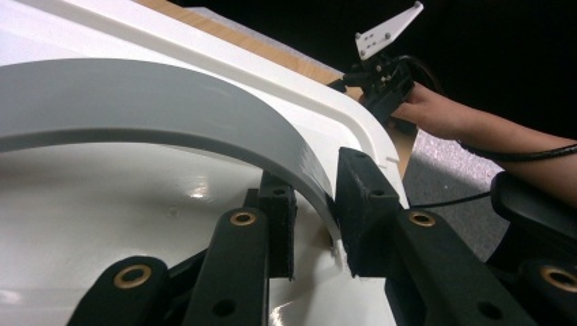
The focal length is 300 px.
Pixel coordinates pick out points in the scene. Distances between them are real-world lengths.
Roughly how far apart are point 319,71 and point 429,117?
22.6 centimetres

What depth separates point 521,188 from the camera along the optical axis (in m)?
0.401

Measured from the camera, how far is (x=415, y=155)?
1.377 m

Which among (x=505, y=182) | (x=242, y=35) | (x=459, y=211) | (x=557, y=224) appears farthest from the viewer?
(x=459, y=211)

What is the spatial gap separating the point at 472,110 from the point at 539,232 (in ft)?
0.579

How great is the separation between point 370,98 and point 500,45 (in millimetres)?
682

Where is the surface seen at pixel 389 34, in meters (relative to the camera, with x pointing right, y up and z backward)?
(0.120, 0.152, -0.347)

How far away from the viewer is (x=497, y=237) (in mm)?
1180

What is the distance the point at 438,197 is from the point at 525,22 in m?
0.698

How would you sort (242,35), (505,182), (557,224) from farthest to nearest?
(242,35)
(505,182)
(557,224)

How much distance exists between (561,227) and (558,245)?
23 millimetres

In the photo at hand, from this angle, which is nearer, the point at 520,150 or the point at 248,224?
the point at 248,224

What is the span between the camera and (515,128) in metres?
0.384

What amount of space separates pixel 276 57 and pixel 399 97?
25.7cm

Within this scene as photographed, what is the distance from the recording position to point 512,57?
2.679 ft

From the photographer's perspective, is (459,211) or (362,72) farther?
(459,211)

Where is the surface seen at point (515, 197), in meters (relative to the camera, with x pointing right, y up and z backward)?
(0.301, -0.046, -0.389)

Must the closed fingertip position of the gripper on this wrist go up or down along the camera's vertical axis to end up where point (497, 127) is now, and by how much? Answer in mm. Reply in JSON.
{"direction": "up", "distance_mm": 55}

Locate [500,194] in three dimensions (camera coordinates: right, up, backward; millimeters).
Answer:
(284, -42, -393)

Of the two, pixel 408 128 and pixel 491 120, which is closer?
pixel 491 120

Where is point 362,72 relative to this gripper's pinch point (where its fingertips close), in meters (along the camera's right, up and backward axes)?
(0.101, 0.143, -0.327)

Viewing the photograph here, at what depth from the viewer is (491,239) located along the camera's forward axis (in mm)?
1166

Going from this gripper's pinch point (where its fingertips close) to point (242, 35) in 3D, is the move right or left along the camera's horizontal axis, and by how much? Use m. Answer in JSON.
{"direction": "left", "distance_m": 0.100}

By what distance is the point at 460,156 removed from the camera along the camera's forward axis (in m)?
1.432

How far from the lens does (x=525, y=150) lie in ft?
1.240

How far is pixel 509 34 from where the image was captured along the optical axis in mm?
792

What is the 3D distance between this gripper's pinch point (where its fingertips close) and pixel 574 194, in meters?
0.438
